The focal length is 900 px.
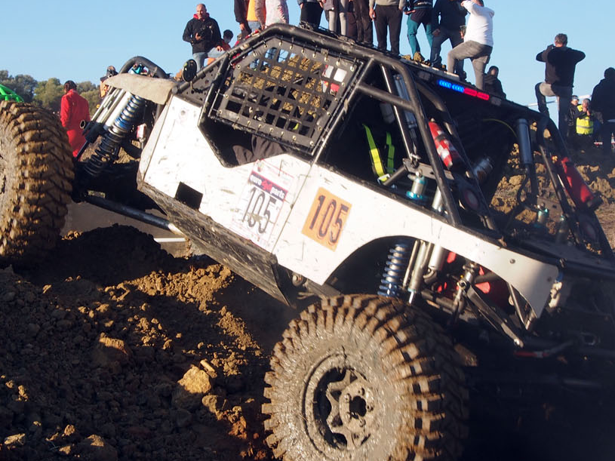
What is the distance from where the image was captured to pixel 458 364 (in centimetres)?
447

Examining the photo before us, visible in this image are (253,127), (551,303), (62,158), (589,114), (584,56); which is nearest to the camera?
(551,303)

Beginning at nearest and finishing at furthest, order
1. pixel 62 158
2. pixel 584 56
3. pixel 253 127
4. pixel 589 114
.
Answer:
pixel 253 127
pixel 62 158
pixel 584 56
pixel 589 114

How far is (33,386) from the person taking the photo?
4.99m

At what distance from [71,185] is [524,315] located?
374cm

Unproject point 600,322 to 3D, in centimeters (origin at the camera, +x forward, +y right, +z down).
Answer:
(534, 172, 54)

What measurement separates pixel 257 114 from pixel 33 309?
1991mm

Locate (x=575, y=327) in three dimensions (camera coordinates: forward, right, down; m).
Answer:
(5.31, 1.57, 0.57)

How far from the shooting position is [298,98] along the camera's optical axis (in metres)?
5.99

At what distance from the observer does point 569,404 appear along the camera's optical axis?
525 centimetres

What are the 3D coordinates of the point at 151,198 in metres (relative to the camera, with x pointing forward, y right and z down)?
(6.45, -1.12, -0.23)

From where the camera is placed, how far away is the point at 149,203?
306 inches

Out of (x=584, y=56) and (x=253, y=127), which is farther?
(x=584, y=56)

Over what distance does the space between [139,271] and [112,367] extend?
1.88 metres

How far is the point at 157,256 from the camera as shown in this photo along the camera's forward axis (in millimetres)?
7438

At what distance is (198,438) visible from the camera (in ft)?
16.5

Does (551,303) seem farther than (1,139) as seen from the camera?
No

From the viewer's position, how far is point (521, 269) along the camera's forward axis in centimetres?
452

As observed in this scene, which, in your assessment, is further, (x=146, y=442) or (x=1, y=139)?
(x=1, y=139)

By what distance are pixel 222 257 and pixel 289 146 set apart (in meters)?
1.08

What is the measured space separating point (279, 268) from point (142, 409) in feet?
3.78

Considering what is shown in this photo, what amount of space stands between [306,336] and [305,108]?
59.1 inches

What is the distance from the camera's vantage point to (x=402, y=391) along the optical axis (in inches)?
169
